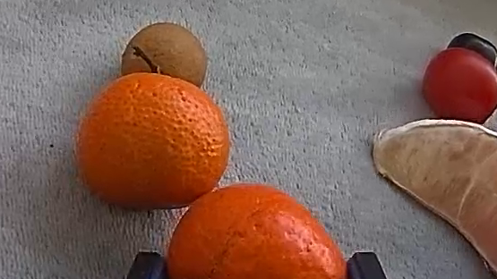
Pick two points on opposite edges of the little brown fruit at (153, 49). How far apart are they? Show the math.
Actual size ≈ 2.3 cm
Endpoints: (125, 45), (207, 58)
Size in pixels = √((207 − 125)² + (58 − 45)²) = 83 px
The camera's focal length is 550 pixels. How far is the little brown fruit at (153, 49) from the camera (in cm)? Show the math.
Depth = focal length × actual size ÷ size in pixels = 550 × 2.3 ÷ 83 = 15.2 cm
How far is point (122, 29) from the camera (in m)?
0.173
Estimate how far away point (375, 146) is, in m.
0.186
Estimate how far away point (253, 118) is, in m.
0.174
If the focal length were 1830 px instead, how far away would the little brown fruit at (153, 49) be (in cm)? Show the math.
Depth = focal length × actual size ÷ size in pixels = 1830 × 2.3 ÷ 83 = 50.7 cm
